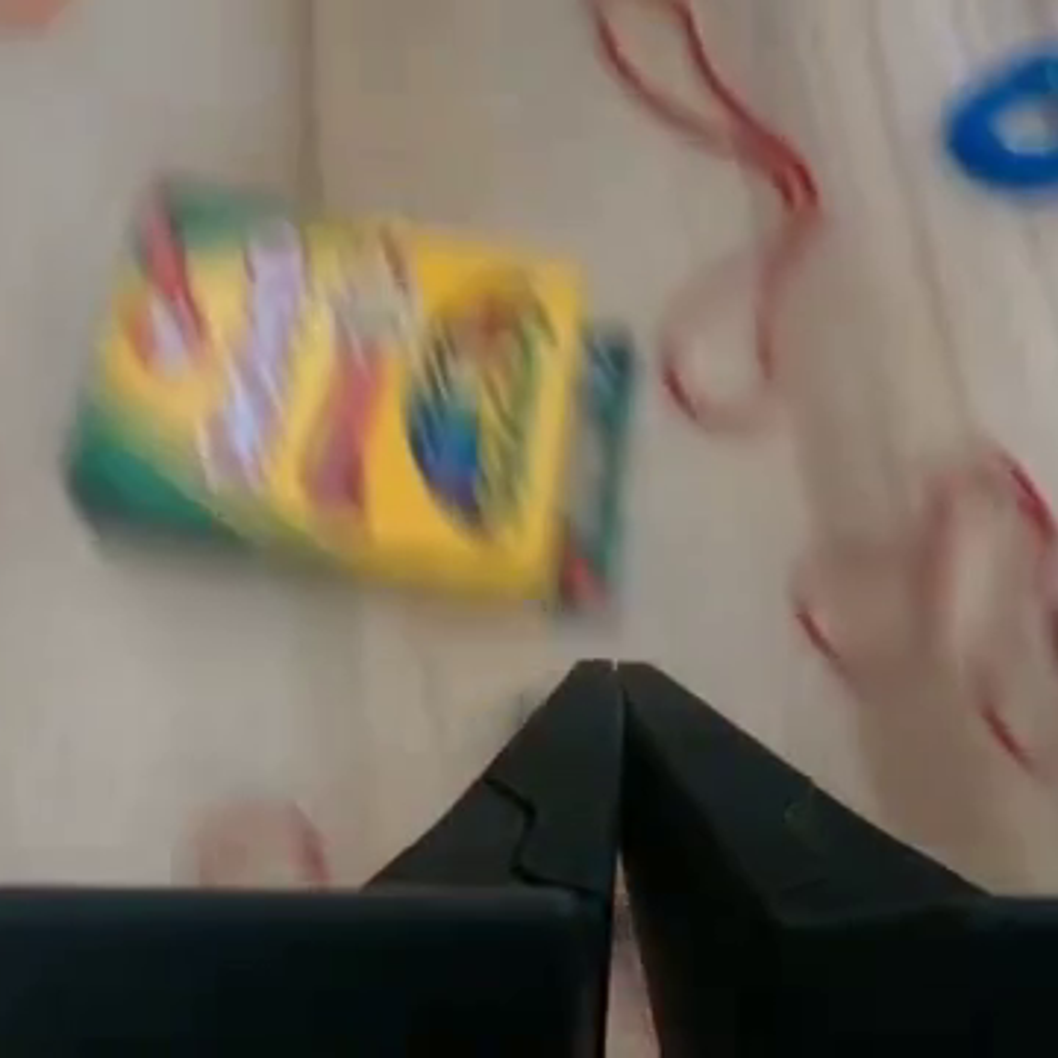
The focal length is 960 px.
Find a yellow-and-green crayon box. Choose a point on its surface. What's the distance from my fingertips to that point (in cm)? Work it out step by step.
Where the fingertips would meet: at (631, 699), depth ≈ 10.9 cm
Yellow-and-green crayon box: at (327, 415), depth ≈ 19.3 cm
Forward = object depth - fingertip depth = 19.3 - 10.9 = 8.4 cm
Right of the fingertips ≈ -5.3 cm
Down from the fingertips ≈ -4.3 cm
Total distance = √(forward² + right² + down²) = √(8.4² + (-5.3)² + (-4.3)²) = 10.8 cm
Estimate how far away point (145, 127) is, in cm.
23.6
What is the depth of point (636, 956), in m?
0.199
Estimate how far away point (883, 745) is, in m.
0.222
